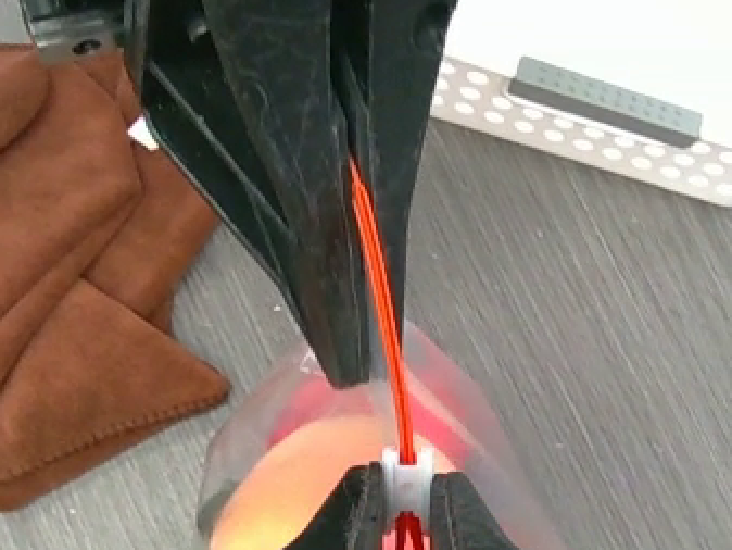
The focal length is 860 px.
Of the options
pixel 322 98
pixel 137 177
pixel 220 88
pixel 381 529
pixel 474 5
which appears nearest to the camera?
pixel 381 529

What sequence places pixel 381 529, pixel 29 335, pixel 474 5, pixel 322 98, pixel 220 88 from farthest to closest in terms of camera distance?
pixel 474 5
pixel 29 335
pixel 220 88
pixel 322 98
pixel 381 529

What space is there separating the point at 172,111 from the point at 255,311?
8.13 inches

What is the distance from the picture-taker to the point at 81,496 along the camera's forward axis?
1.199ft

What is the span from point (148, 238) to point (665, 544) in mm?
273

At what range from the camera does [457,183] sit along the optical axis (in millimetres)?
421

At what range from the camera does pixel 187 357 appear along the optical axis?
364mm

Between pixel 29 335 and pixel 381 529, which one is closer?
pixel 381 529

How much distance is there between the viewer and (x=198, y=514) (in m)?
0.335

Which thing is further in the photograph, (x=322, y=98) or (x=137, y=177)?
(x=137, y=177)

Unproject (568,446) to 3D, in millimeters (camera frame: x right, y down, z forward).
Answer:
(94, 80, 389)

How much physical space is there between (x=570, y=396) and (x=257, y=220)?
241mm

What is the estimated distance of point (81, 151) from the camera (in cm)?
37.5

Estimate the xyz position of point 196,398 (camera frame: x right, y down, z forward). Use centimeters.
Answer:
(-7.2, 5.3, 36.3)

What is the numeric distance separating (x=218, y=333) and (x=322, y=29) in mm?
264

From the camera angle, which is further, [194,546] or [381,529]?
[194,546]

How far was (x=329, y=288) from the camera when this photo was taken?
17.5 centimetres

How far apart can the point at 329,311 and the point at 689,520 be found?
0.923 ft

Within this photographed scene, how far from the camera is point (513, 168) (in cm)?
42.6

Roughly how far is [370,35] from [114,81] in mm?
280

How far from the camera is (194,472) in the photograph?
0.373 meters

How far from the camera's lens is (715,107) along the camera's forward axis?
1.442 ft

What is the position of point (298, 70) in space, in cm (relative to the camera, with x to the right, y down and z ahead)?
(-1.1, -3.3, 14.5)
